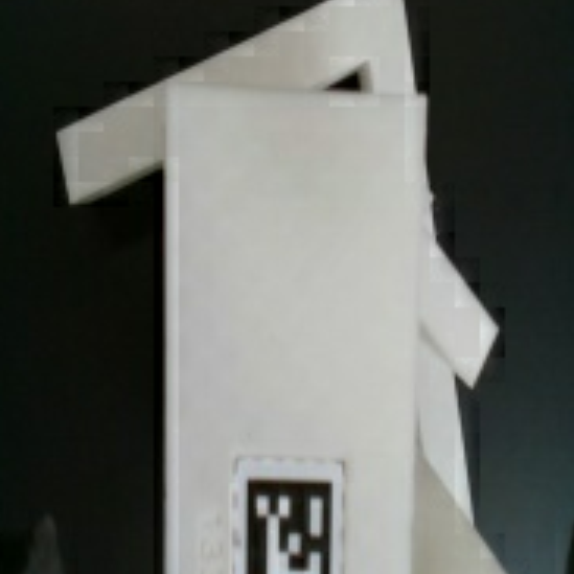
[INFO] distance camera to the surface at x=462, y=475: 27.2 cm.
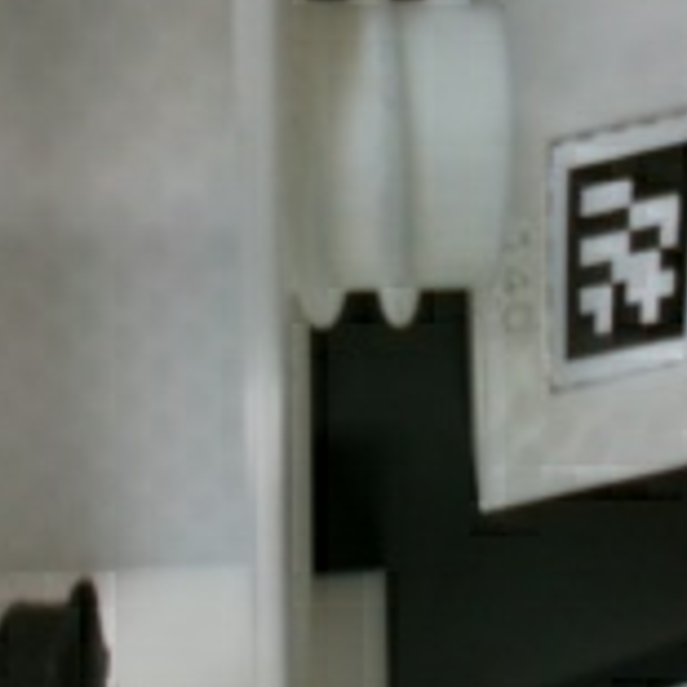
[INFO] distance camera to the surface at x=596, y=277: 11.2 cm.
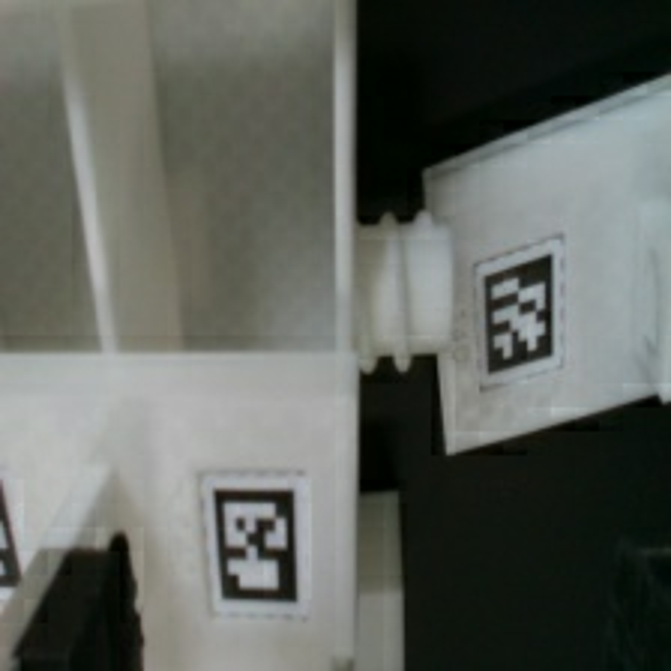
[INFO] distance camera to the surface at x=118, y=160: 12.3 cm.
